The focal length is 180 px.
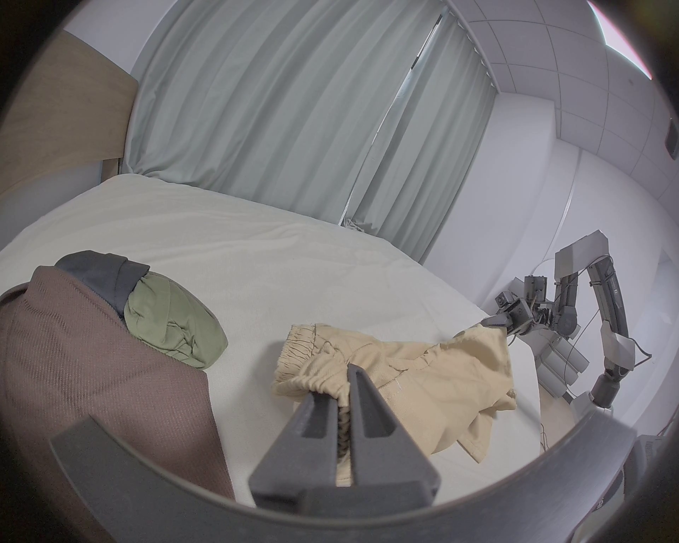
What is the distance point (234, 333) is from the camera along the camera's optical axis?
0.710 feet

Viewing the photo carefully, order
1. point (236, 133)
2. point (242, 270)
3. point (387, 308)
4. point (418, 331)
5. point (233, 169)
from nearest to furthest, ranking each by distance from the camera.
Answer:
point (242, 270) < point (418, 331) < point (387, 308) < point (236, 133) < point (233, 169)

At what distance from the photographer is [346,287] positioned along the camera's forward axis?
0.473 m

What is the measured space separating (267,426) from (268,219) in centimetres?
75.2

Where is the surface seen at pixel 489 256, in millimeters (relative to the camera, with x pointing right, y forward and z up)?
(1734, 1744, 179)

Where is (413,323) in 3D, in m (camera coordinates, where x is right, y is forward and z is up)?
(0.192, 0.442, -0.133)

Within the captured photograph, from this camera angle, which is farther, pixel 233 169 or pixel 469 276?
pixel 469 276

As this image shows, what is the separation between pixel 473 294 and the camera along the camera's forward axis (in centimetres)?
188.2

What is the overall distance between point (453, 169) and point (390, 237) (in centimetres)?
104.3

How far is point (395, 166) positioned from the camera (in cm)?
127.7

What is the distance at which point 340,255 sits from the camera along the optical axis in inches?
27.30

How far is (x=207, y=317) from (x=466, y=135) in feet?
8.083

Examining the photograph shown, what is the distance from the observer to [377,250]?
106.7 centimetres

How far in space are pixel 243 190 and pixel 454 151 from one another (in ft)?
6.445

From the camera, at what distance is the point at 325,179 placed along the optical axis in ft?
3.734

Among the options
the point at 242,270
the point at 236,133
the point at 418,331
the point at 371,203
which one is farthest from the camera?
the point at 371,203

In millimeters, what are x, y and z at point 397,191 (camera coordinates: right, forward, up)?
(499, 1457, 687)

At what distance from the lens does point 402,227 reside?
5.769 feet

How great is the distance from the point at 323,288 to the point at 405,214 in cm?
154.4

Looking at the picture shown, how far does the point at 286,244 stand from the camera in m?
0.564

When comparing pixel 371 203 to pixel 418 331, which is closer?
pixel 418 331

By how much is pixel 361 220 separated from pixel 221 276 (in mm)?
1287

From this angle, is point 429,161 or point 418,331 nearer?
point 418,331
